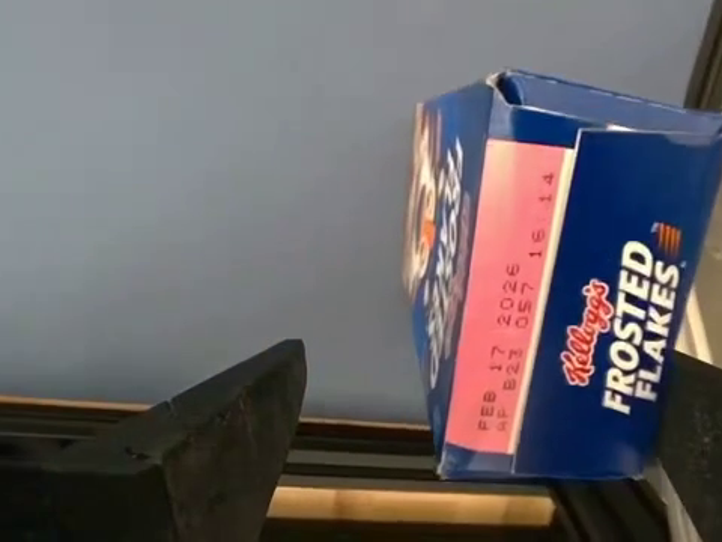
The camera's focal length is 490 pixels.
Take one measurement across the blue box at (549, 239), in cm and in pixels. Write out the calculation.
Real size ≈ 6.6 cm
Edges: (500, 476), (582, 84)
Size in the image = √((582 - 500)² + (476 - 84)²) = 400 px
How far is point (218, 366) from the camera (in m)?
0.195
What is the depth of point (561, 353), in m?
0.081
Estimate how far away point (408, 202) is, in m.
0.186
